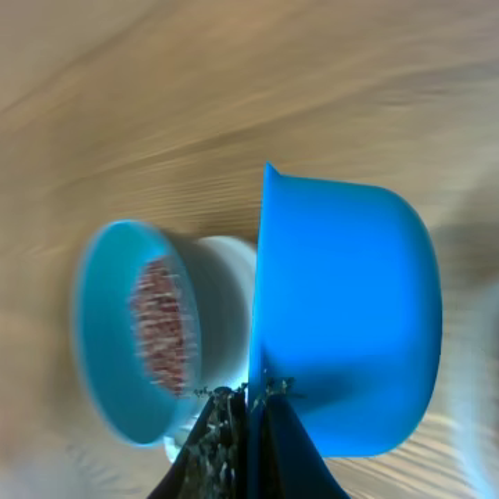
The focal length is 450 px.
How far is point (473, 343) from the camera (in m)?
0.26
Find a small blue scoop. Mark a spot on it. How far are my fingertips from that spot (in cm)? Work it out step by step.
Where the fingertips would meet: pixel (259, 412), depth: about 9.5 cm
Small blue scoop: pixel (348, 300), depth: about 10.3 cm
Ahead = object depth - fingertip depth = 10.3 - 9.5 = 0.8 cm
Right of the fingertips: about 2.0 cm
Down from the fingertips: about -2.3 cm
Total distance = sqrt(ahead^2 + right^2 + down^2) = sqrt(0.8^2 + 2.0^2 + (-2.3)^2) = 3.2 cm
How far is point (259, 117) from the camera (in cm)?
38.3
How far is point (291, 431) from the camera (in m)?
0.07
